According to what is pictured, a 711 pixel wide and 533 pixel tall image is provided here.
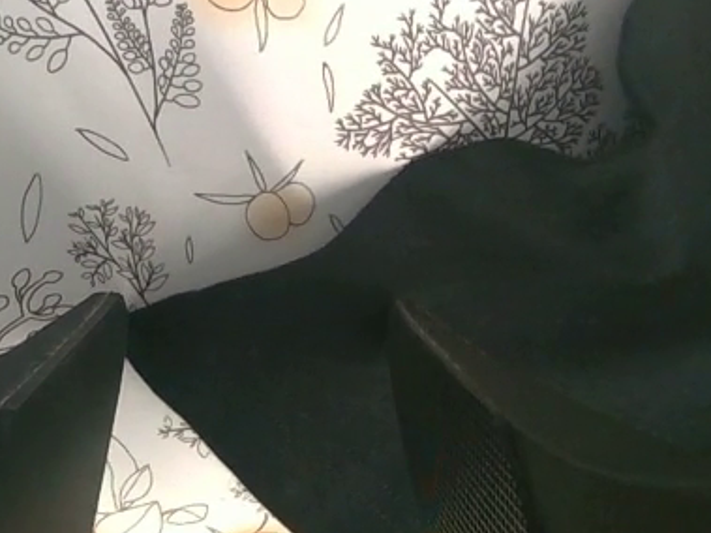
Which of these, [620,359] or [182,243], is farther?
[620,359]

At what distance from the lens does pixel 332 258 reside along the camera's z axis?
0.517ft

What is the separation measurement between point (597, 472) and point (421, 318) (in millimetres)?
68

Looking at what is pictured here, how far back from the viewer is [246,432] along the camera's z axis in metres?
0.17

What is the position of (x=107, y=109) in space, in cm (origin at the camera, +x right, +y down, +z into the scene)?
(-4.6, -2.9, 13.1)

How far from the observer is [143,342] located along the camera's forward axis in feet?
0.50

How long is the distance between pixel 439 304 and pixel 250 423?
1.96 inches

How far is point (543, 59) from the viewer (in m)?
0.16

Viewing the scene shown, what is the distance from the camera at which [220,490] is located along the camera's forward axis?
0.18 metres

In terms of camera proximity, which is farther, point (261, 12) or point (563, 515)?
point (261, 12)

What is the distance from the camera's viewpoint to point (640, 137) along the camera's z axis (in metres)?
0.17

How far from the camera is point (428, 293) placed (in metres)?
0.17

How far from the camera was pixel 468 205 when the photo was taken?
160mm

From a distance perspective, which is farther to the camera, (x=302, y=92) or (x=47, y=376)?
(x=302, y=92)

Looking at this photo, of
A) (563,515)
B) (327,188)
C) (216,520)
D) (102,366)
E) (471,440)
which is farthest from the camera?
(216,520)

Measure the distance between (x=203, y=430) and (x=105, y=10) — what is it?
3.64 inches

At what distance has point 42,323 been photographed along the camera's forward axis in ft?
0.47

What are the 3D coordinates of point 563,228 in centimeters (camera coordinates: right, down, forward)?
(4.5, -0.9, 16.8)

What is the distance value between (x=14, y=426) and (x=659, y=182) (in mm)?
141

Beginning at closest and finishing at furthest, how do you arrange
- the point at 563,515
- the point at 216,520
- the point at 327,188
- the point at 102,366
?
the point at 563,515
the point at 102,366
the point at 327,188
the point at 216,520

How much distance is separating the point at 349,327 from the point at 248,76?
0.191 ft

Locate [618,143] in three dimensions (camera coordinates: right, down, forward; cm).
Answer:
(5.8, -2.7, 17.0)

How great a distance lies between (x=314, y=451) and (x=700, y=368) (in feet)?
0.32
